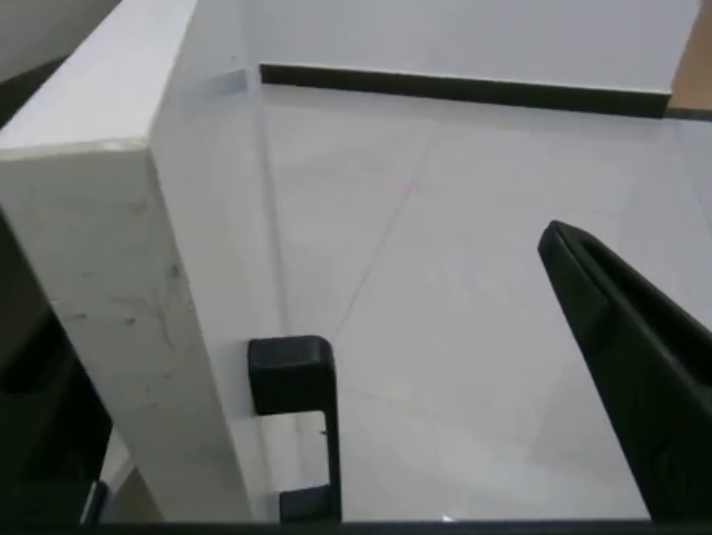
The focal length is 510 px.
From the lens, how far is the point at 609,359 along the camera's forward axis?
0.097 meters

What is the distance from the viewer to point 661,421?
0.276ft

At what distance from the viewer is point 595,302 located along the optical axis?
0.327ft

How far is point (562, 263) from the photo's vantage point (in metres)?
0.114

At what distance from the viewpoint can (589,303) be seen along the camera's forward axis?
0.334 ft

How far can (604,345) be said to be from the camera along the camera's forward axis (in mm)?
98

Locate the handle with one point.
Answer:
(291,374)

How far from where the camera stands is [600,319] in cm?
9.8
